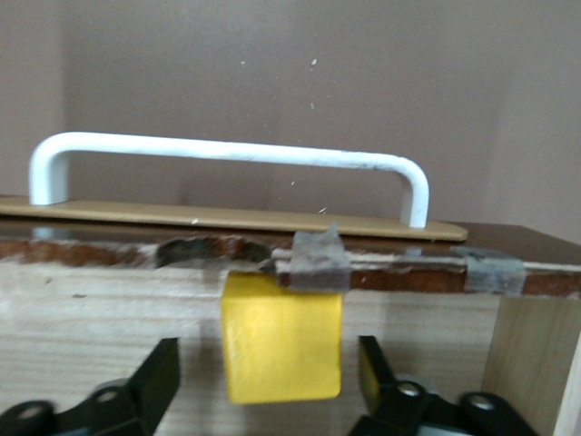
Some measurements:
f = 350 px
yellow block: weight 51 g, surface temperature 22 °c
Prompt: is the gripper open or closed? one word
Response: open

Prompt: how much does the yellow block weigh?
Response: 51 g

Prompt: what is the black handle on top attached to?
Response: the handle is white, and it's on a tan strip

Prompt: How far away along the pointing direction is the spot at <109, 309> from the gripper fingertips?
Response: Approx. 0.8 inches.

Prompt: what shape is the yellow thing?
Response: a cube-like block

